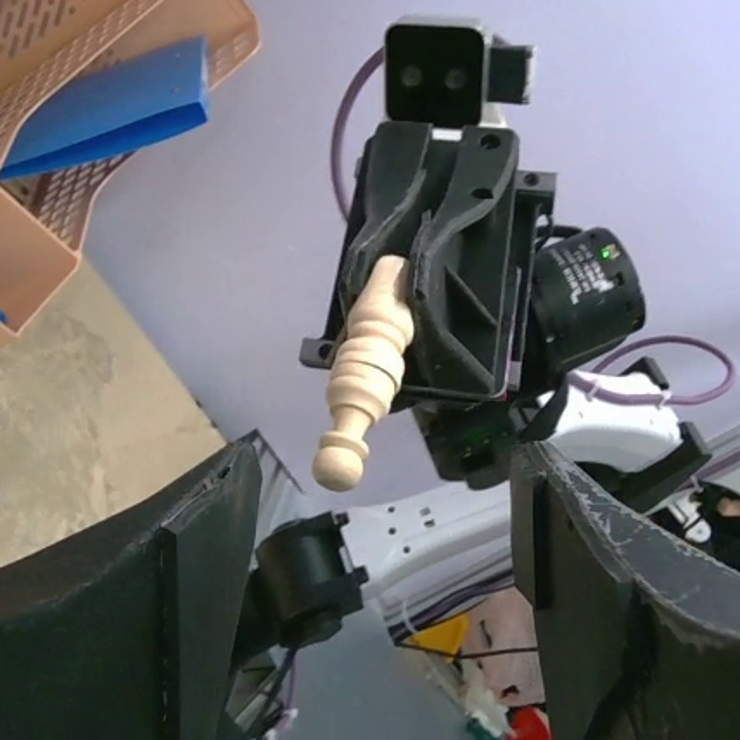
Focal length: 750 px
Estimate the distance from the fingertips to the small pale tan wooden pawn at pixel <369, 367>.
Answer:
roughly 1.1 in
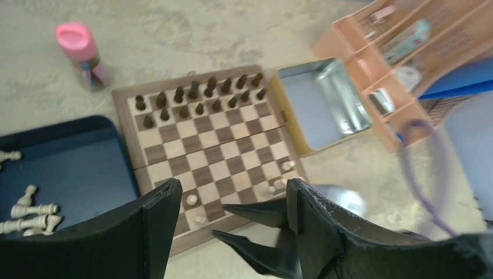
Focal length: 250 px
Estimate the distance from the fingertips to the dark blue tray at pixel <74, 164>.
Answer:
roughly 14.0 in
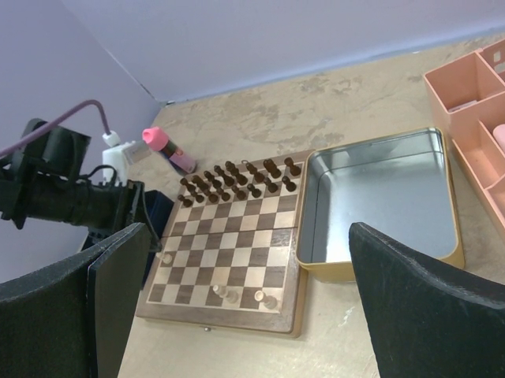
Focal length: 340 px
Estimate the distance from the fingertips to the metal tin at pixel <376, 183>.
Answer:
roughly 15.1 in
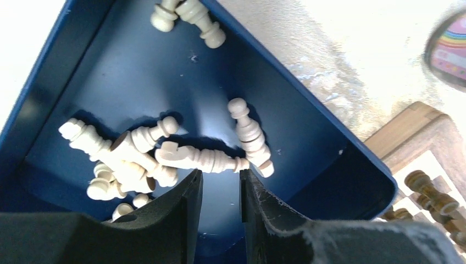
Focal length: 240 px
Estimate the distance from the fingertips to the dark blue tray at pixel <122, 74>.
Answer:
roughly 3.3 in
